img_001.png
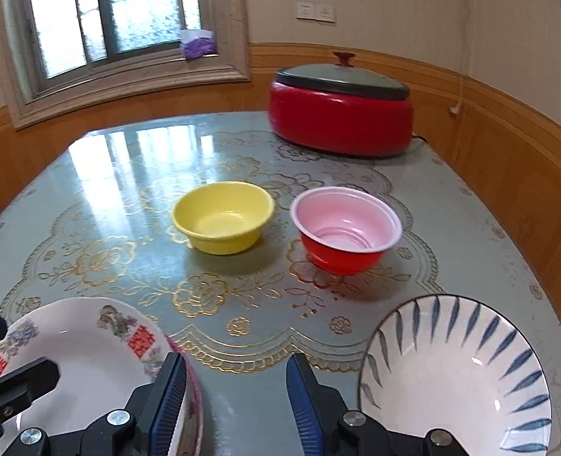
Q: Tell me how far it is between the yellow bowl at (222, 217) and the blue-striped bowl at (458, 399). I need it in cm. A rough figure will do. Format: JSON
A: {"value_cm": 31}
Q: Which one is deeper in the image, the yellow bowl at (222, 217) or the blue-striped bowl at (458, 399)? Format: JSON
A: {"value": "yellow bowl"}
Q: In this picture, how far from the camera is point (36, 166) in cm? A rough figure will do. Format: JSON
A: {"value_cm": 134}
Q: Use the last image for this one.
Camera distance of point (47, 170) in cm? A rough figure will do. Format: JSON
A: {"value_cm": 55}
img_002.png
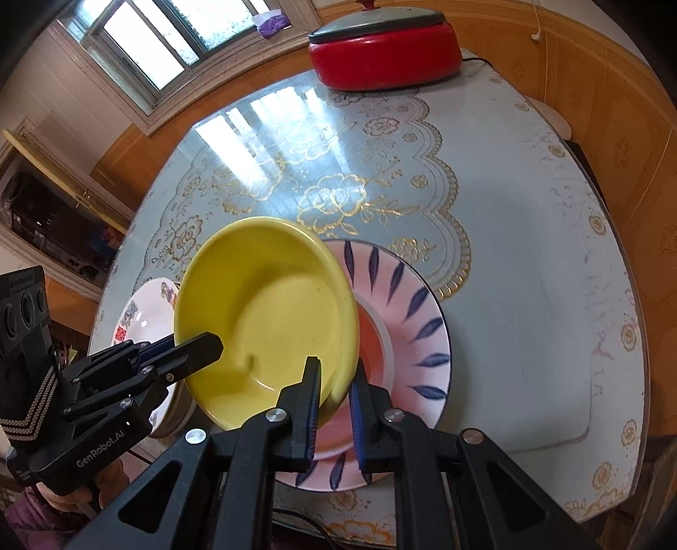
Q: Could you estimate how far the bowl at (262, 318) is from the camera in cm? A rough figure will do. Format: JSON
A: {"value_cm": 13}
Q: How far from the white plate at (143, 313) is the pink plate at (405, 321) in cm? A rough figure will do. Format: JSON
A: {"value_cm": 32}
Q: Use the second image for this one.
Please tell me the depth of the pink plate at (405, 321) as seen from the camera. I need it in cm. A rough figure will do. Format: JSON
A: {"value_cm": 16}
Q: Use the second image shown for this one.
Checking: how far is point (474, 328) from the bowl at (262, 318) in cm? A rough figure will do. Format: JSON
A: {"value_cm": 15}
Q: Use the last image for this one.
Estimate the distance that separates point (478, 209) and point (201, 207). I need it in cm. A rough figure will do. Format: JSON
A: {"value_cm": 41}
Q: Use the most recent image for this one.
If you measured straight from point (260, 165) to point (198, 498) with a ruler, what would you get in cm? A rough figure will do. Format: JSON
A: {"value_cm": 42}
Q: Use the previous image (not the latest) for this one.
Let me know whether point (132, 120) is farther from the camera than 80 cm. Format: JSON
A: {"value": true}
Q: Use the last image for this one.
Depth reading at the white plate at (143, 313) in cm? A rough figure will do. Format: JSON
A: {"value_cm": 28}
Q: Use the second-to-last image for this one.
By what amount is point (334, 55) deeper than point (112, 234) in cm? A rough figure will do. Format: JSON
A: {"value_cm": 87}
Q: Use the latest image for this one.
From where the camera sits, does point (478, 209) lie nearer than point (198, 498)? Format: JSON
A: {"value": false}
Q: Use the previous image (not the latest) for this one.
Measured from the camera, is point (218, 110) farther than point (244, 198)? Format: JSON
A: {"value": true}
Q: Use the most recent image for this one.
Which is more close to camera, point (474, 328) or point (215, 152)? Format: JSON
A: {"value": "point (474, 328)"}
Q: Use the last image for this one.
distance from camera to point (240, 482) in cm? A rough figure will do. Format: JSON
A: {"value_cm": 5}
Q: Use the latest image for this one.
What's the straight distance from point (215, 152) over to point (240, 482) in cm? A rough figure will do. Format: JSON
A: {"value_cm": 60}
